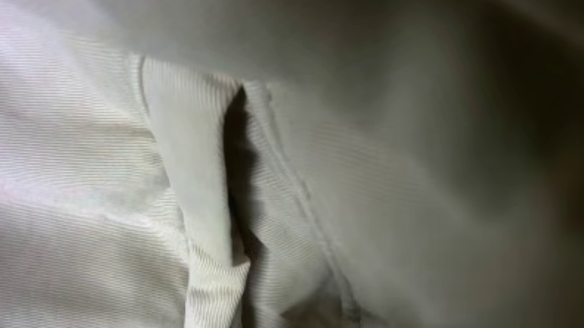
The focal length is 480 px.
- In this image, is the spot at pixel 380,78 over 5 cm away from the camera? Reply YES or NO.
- YES
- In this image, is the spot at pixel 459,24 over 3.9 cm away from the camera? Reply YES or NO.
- YES
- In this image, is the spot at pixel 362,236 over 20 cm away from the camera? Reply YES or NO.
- NO
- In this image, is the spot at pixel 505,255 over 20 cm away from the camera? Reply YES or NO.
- NO
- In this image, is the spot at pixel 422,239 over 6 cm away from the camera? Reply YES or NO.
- YES
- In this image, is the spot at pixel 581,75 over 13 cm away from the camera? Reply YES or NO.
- NO
